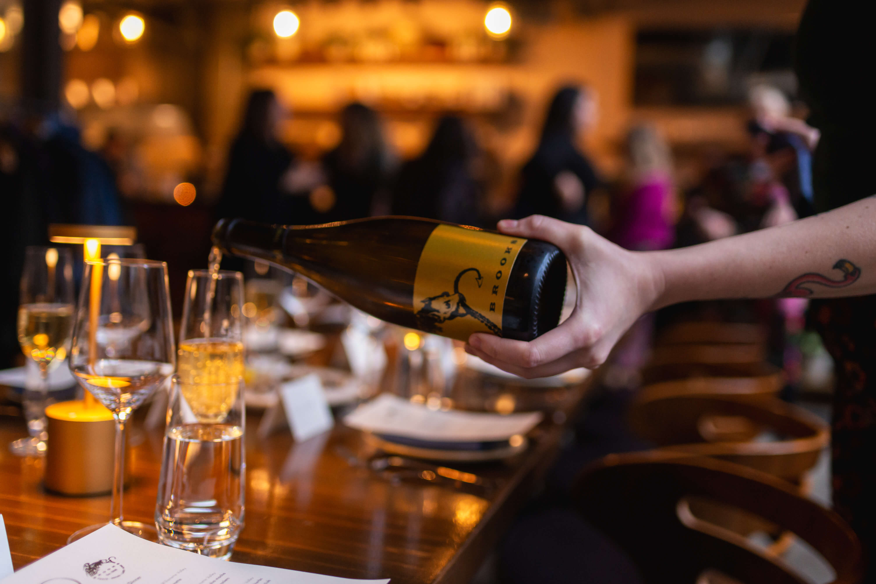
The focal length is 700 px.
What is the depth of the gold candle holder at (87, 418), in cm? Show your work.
Opposite edges: (97, 225), (92, 495)
Real span ≈ 27.6 cm
Span in the image = √((97 - 92)² + (495 - 225)²) = 270 px
Depth = focal length × real span / span in the image = 700 × 27.6 / 270 = 71.6 cm
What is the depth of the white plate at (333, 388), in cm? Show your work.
Opposite edges: (295, 365), (354, 402)
Real span ≈ 12.6 cm
Span in the image = √((354 - 295)² + (402 - 365)²) = 70 px
Depth = focal length × real span / span in the image = 700 × 12.6 / 70 = 126.0 cm
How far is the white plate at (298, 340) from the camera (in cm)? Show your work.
Opposite edges: (277, 340), (324, 345)
Real span ≈ 11.0 cm
Span in the image = √((324 - 277)² + (345 - 340)²) = 47 px
Depth = focal length × real span / span in the image = 700 × 11.0 / 47 = 163.8 cm
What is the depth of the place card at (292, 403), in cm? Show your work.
Opposite edges: (259, 425), (333, 425)
Real span ≈ 10.6 cm
Span in the image = 333 - 259 = 74 px
Depth = focal length × real span / span in the image = 700 × 10.6 / 74 = 100.3 cm
